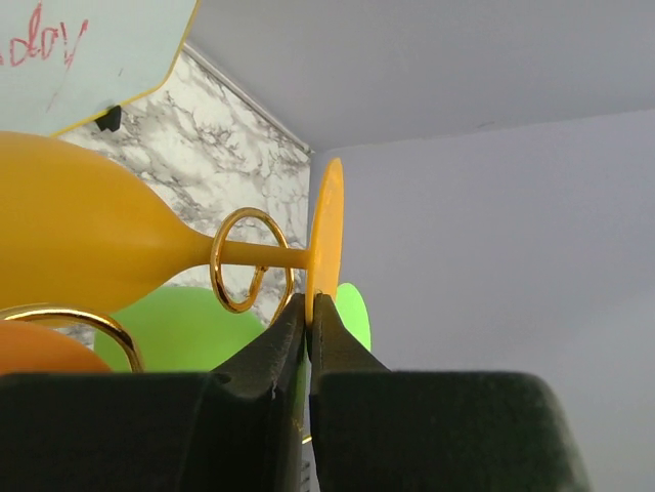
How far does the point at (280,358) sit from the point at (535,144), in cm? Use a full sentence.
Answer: The point at (280,358) lies at a distance from the point at (535,144) of about 88.9 centimetres.
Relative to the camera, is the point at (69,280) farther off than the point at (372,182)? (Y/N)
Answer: N
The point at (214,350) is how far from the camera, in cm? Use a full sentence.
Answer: The distance from the camera to the point at (214,350) is 24.7 centimetres.
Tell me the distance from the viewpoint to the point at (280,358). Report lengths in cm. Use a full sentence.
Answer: The camera sees the point at (280,358) at a depth of 8.7 centimetres.
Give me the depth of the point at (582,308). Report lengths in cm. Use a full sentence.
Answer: The photo places the point at (582,308) at a depth of 74.1 centimetres.
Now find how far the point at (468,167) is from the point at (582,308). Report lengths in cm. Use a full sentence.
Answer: Going straight from the point at (582,308) to the point at (468,167) covers 35.9 centimetres.
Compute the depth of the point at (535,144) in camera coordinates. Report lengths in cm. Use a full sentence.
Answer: From where the picture was taken, the point at (535,144) is about 82.2 centimetres away.
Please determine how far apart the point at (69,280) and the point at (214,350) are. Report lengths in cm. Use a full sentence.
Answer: The straight-line distance between the point at (69,280) and the point at (214,350) is 13.1 centimetres.
